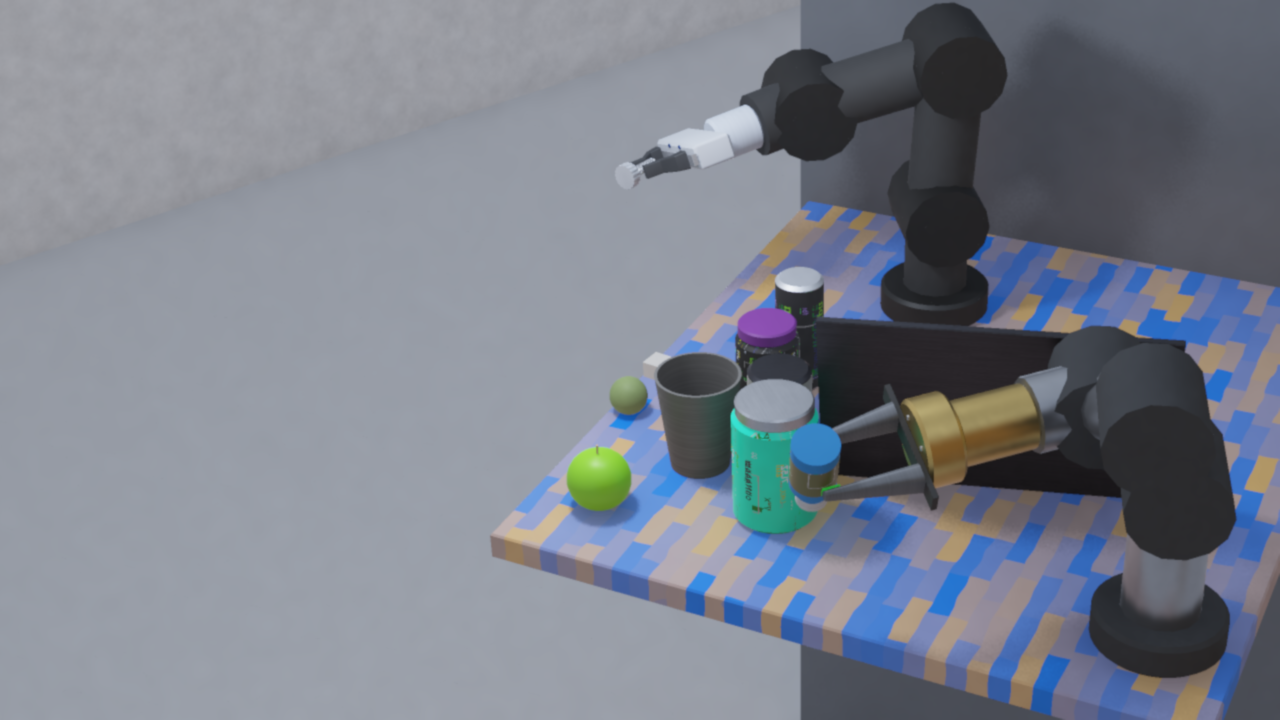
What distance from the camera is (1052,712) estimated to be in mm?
1751

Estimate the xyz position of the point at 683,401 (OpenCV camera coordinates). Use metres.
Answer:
(0.044, 0.042, 1.985)

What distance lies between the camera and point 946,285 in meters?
2.28

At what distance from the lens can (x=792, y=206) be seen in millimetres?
4611

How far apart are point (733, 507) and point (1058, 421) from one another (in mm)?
368

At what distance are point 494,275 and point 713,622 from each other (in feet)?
4.36

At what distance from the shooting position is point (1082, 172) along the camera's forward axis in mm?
2386

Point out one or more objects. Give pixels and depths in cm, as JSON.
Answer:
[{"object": "bottle", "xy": [813, 464], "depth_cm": 171.3}, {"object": "cup", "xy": [698, 411], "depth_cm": 198.9}]

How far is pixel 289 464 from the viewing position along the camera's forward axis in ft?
12.33

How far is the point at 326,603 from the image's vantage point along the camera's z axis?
133.19 inches

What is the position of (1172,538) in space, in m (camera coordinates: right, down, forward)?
(0.454, 0.152, 1.679)

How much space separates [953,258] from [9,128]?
2.82 metres

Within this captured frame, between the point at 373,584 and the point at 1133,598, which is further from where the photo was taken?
the point at 373,584

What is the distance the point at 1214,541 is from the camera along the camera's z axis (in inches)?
65.89

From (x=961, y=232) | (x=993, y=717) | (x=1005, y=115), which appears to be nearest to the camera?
(x=961, y=232)

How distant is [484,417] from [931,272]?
1.74 meters

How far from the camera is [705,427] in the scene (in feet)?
6.57

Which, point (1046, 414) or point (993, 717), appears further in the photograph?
point (993, 717)
